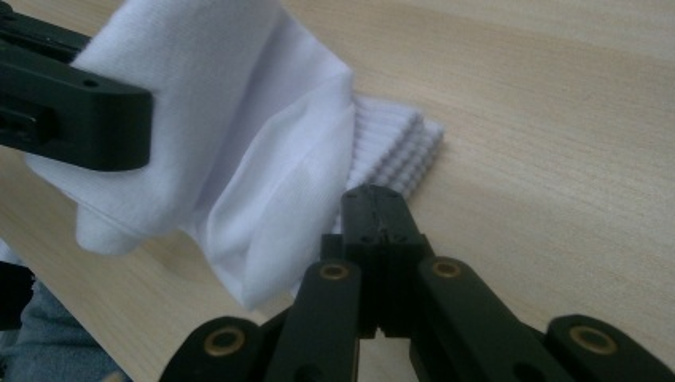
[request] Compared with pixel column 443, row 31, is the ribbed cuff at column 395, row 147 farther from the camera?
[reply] No.
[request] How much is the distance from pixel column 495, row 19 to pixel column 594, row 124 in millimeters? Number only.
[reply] 50
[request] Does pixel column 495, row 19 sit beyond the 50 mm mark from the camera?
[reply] Yes.
